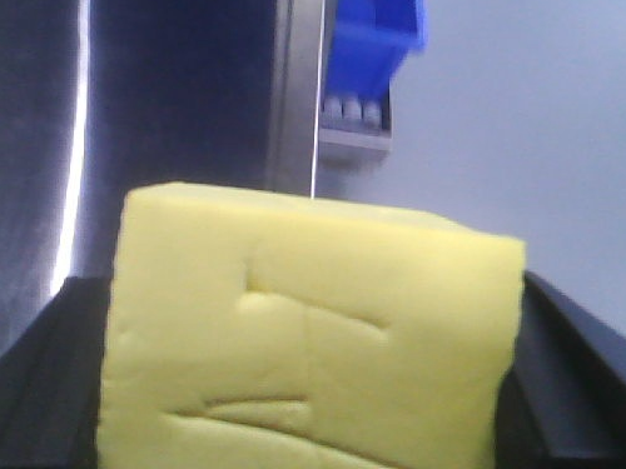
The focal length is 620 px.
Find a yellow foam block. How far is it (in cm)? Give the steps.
Pixel: (291, 332)
Endpoints: (109, 322), (509, 362)
Span in pixels = sqrt((509 - 109)**2 + (362 - 322)**2) = 402 px
Real span ~ 5.3 cm
Distance = focal length * real span / span in pixels = 620 * 5.3 / 402 = 8.2 cm
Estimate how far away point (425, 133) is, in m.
1.305
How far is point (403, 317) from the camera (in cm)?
8.2
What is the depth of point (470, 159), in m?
1.287
